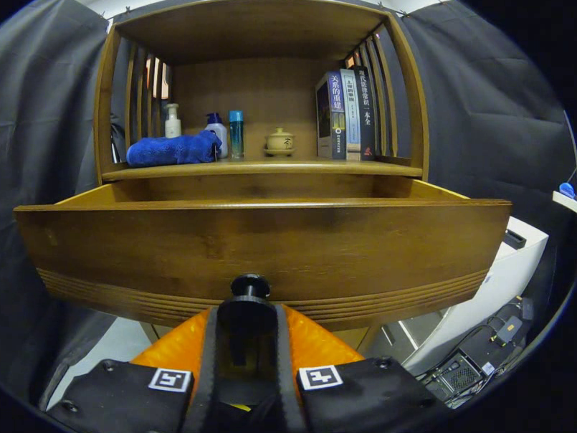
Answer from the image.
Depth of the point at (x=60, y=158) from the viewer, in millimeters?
587 mm
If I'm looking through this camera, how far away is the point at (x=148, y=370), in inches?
2.3 in
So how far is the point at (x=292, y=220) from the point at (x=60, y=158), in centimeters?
105.5 cm
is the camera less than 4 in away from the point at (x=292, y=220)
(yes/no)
No
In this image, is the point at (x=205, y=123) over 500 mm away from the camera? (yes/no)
Yes
